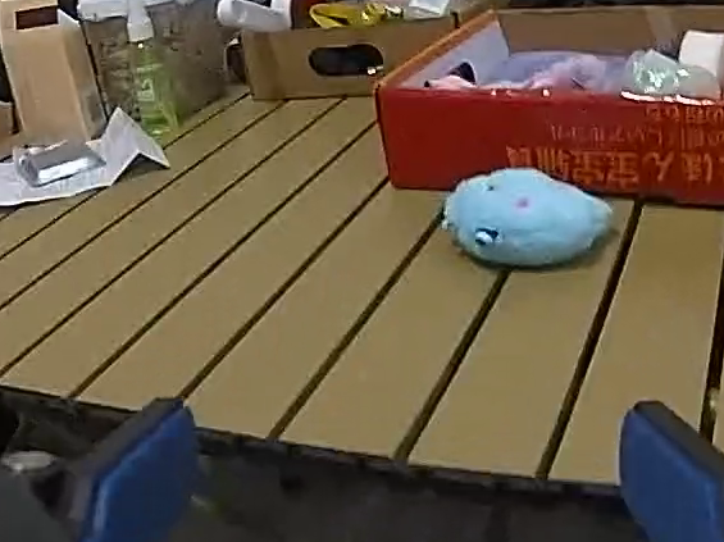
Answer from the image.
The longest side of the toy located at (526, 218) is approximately 9.2 centimeters.
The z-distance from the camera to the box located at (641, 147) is 54.8 centimeters.
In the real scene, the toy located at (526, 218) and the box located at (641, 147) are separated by 9.9 centimeters, point to point.
